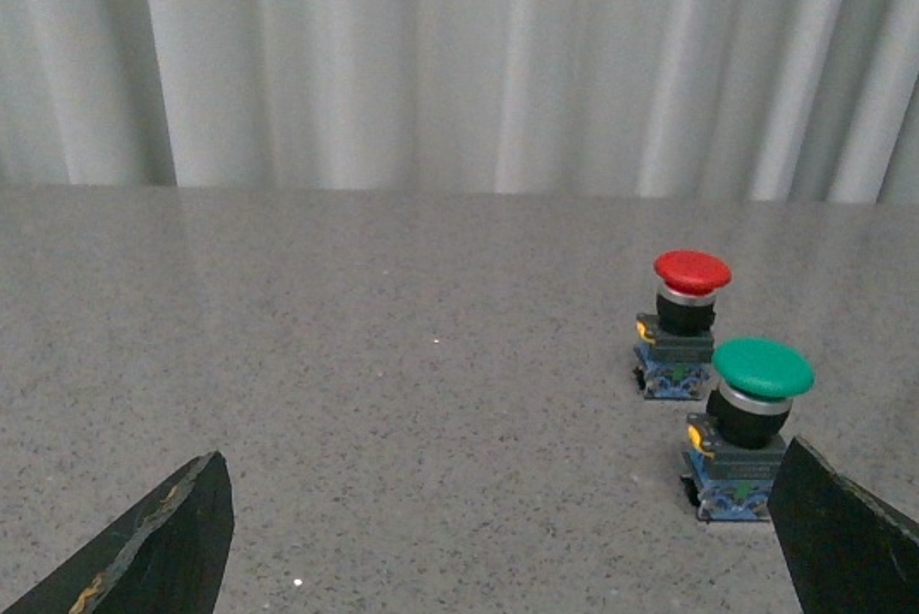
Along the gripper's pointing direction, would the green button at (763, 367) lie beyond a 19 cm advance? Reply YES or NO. NO.
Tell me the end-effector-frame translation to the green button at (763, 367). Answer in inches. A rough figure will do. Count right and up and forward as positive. [5, -3, 6]
